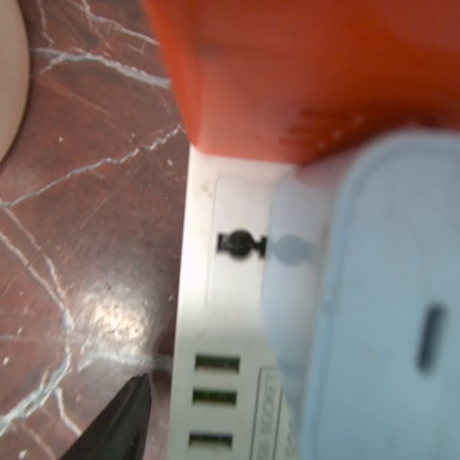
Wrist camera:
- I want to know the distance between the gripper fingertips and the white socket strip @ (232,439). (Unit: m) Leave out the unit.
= 0.016
